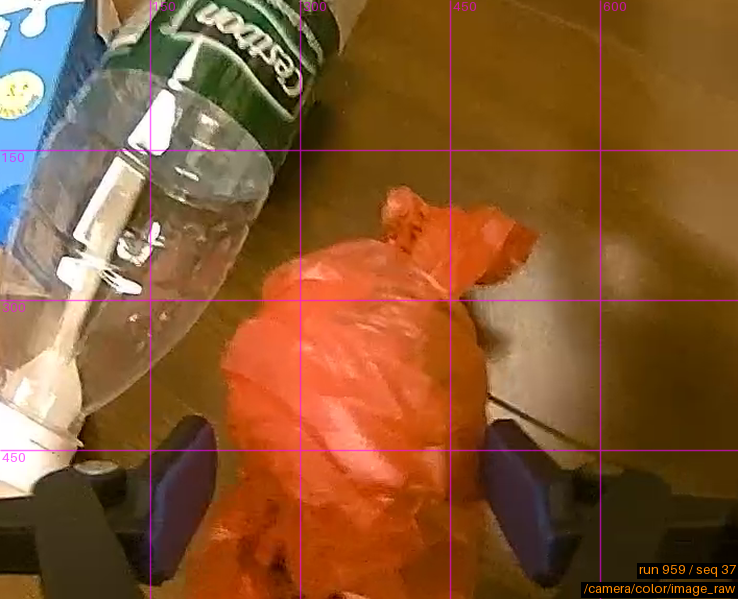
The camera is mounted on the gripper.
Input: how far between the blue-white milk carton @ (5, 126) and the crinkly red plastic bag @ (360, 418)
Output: 6.6 in
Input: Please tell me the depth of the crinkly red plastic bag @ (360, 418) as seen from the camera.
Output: 5.7 in
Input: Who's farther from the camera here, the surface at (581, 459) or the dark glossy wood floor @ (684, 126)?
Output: the dark glossy wood floor @ (684, 126)
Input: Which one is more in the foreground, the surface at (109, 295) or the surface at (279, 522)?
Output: the surface at (279, 522)
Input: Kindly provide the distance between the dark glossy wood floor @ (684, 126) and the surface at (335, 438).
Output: 7.1 in
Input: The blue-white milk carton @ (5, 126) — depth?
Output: 9.2 in
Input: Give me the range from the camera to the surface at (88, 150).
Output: 8.0 in
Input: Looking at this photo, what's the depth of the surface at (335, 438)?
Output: 5.7 in
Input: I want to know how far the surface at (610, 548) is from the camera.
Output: 3.2 in
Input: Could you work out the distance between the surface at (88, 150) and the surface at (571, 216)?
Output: 5.8 in
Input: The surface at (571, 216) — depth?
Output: 9.6 in
